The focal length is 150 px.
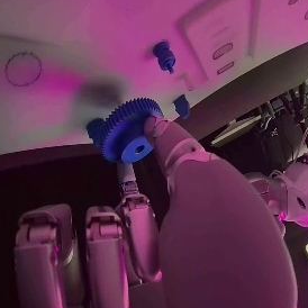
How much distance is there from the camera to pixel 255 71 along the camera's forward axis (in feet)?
0.730

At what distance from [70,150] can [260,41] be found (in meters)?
0.269

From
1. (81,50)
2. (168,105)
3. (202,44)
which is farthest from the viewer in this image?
(168,105)

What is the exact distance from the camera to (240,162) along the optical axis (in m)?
2.392

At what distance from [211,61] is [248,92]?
25.0cm

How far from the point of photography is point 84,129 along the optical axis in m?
0.173

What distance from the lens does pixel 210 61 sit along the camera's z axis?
14.9cm

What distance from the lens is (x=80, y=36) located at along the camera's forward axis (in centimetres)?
8.0

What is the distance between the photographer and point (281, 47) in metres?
0.159

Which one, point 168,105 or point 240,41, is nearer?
point 240,41

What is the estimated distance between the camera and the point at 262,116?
4.132 ft

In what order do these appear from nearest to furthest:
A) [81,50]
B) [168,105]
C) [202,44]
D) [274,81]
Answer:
[81,50], [202,44], [168,105], [274,81]

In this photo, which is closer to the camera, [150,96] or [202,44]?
[202,44]

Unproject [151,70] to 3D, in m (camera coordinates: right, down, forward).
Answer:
(-0.003, -0.065, 0.142)

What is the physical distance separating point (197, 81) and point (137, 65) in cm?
9.9

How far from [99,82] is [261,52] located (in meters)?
0.200

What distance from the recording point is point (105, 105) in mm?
155

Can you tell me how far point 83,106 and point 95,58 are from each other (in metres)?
0.048

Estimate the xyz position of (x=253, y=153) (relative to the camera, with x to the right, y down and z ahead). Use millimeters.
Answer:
(1638, -68, 2203)

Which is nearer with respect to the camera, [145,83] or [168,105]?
[145,83]

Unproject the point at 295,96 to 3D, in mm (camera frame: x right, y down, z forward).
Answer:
(697, -278, 559)

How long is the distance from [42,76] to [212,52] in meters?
0.146

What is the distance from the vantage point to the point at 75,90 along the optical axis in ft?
0.381
